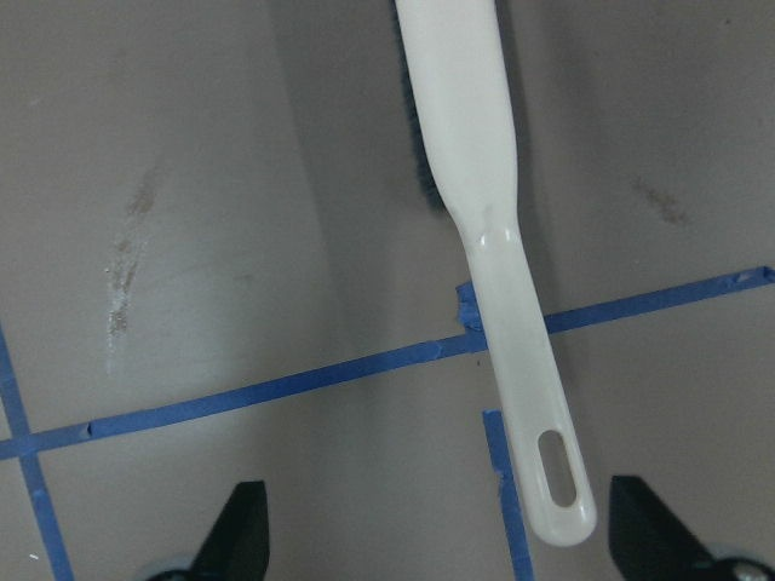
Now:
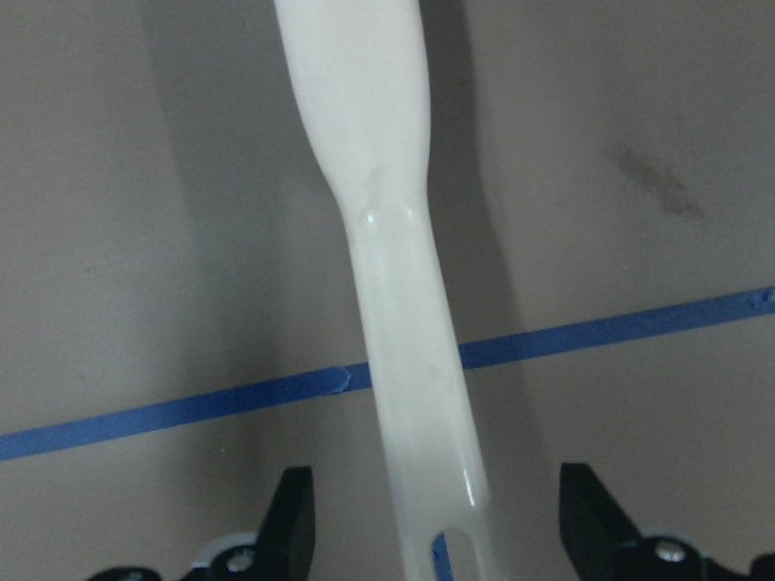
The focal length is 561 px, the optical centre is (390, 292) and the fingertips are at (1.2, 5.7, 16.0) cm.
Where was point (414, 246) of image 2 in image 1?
[513, 256]
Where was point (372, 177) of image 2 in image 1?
[484, 212]
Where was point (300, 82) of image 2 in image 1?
[433, 147]
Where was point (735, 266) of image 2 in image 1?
[714, 258]
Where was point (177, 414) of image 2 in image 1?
[306, 383]
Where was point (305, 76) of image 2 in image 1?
[437, 143]
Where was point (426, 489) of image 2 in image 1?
[531, 409]
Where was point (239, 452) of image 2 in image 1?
[359, 407]
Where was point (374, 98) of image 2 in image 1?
[484, 158]
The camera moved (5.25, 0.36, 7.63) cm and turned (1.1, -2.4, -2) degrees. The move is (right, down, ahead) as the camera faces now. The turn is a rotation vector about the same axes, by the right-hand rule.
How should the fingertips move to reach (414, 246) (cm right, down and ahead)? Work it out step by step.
Match in image 1: (513, 256)
Lens distortion: small
Corrected for the turn = (513, 256) rotated by (-1.1, 2.4, 2) degrees = (539, 271)
Disparity in x = 539 - 414 = 125 px
Pixels from centre = 539 - 390 = 149 px
Depth = (focal length × move right - pixels from centre × move ahead) / disparity = (561 × 5.25 - 149 × 7.63) / 125 = (2945.25 - 1136.87) / 125 = 1808.38 / 125 = 14.5 cm
Right of the camera = (x - centre x) × depth / focal length = (414 - 390) × 14.5 / 561 = 0.6 cm
Down from the camera = (y - centre y) × depth / focal length = (246 - 292) × 14.5 / 561 = -1.2 cm
Offset = (right, down, depth) - fingertips = (0.6, -1.2, 14.5) - (1.2, 5.7, 16.0) = (-0.6, -6.9, -1.5) cm
Between the fingers? no
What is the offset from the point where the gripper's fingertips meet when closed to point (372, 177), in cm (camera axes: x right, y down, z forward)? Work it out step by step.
Match in image 1: (484, 212)
Lens distortion: small
Corrected for the turn = (484, 212) rotated by (-1.1, 2.4, 2) degrees = (511, 226)
Disparity in x = 511 - 372 = 139 px
Pixels from centre = 511 - 390 = 121 px
Depth = (focal length × move right - pixels from centre × move ahead) / disparity = (561 × 5.25 - 121 × 7.63) / 139 = (2945.25 - 923.23) / 139 = 2022.02 / 139 = 14.5 cm
Right of the camera = (x - centre x) × depth / focal length = (372 - 390) × 14.5 / 561 = -0.5 cm
Down from the camera = (y - centre y) × depth / focal length = (177 - 292) × 14.5 / 561 = -3.0 cm
Offset = (right, down, depth) - fingertips = (-0.5, -3.0, 14.5) - (1.2, 5.7, 16.0) = (-1.7, -8.7, -1.5) cm
Between the fingers? no
